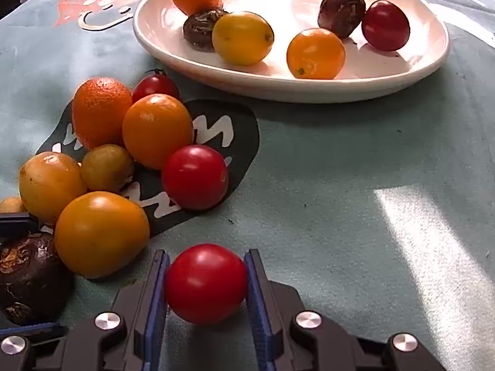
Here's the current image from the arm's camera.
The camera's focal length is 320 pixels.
Of the table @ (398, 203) and the red tomato, the more remote from the camera is the table.
The physical width of the red tomato comes out to 2.8 cm.
The camera sees the dark fruit at a depth of 11.7 cm.
